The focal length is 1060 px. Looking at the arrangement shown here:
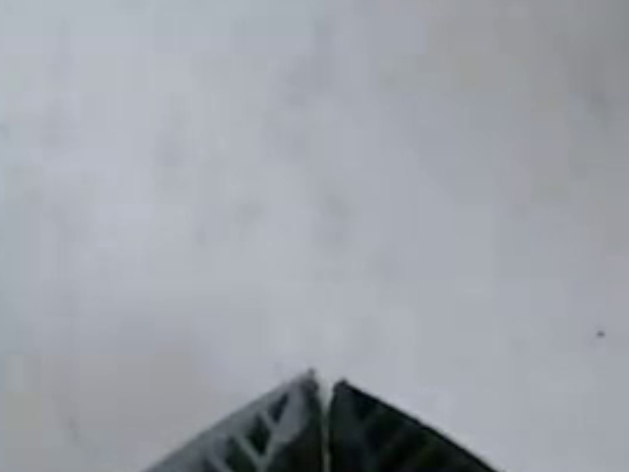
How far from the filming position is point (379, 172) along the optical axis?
0.185 metres

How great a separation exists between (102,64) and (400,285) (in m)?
0.072

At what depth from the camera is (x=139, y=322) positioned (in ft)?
0.617

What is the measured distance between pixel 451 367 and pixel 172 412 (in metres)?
0.048

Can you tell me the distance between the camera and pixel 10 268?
7.73 inches

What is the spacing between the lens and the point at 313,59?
194 millimetres

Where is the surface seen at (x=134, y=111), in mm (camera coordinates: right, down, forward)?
(-33, -23, 199)

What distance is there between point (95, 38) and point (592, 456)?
0.119m

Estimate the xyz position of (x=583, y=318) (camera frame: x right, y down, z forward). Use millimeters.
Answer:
(44, 13, 171)

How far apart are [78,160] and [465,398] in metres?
0.084

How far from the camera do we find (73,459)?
18.5cm

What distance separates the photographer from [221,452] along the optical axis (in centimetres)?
11.4

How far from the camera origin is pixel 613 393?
16.7 cm

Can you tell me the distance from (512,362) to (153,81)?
0.085 meters

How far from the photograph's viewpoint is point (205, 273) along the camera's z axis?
18.8 cm

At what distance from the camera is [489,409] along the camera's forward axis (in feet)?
0.561

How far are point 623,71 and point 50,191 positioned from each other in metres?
0.106

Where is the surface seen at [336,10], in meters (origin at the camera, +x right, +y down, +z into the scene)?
(0.004, -0.042, 0.195)
